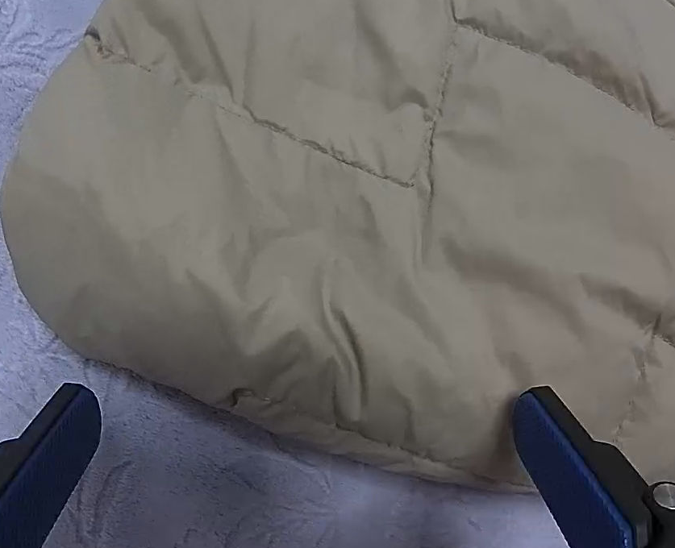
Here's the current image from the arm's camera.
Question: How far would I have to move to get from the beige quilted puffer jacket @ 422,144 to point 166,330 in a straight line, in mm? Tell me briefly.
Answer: ~83 mm

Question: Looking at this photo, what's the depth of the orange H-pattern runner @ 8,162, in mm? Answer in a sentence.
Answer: I don't see the orange H-pattern runner anywhere in the frame.

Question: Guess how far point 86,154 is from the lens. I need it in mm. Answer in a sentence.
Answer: Point 86,154 sits about 110 mm away.

